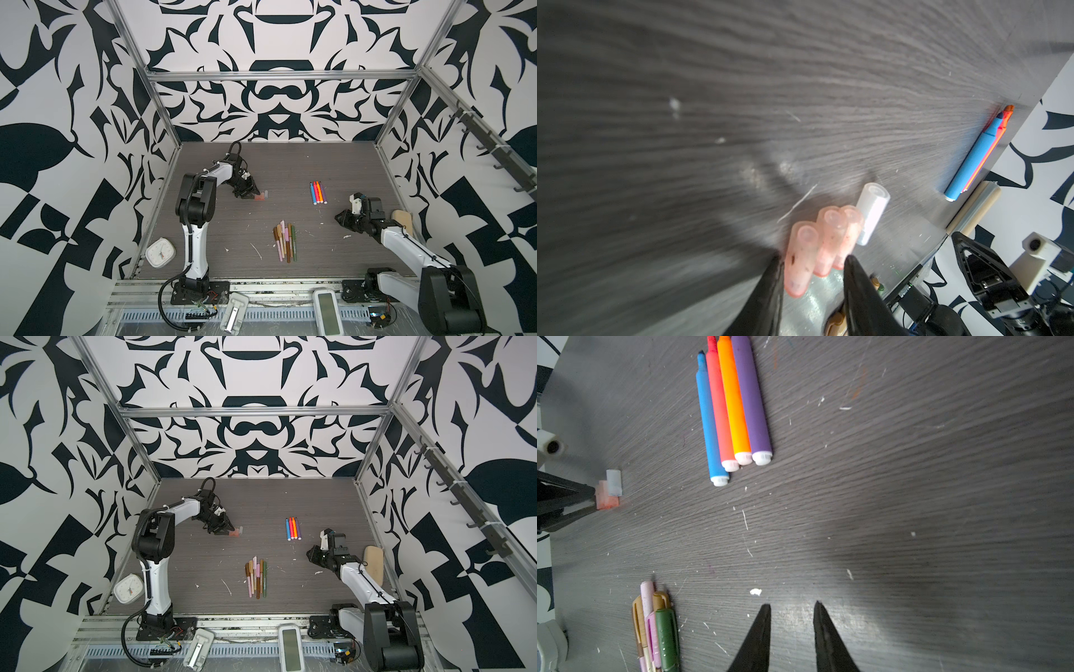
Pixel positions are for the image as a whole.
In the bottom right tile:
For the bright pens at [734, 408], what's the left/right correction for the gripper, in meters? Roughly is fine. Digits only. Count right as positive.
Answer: -0.04
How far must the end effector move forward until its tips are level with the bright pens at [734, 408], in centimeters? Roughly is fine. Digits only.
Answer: 10
